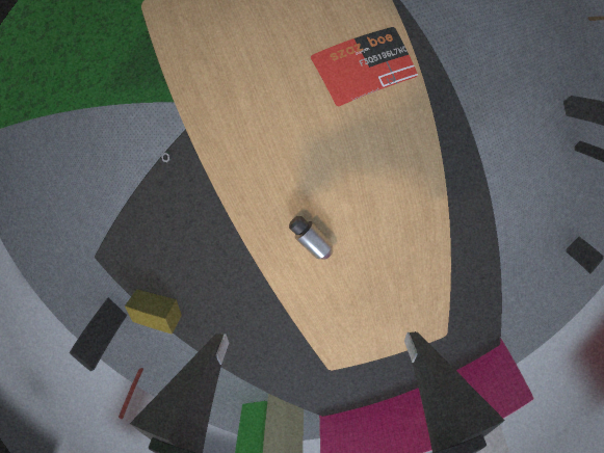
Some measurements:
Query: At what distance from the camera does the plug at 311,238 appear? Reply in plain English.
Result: Around 22.2 centimetres.
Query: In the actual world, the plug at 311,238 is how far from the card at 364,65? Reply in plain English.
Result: 16.9 centimetres
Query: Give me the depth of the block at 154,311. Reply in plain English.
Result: Close to 27.4 centimetres.
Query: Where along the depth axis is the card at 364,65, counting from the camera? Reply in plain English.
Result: 16.7 centimetres or so.
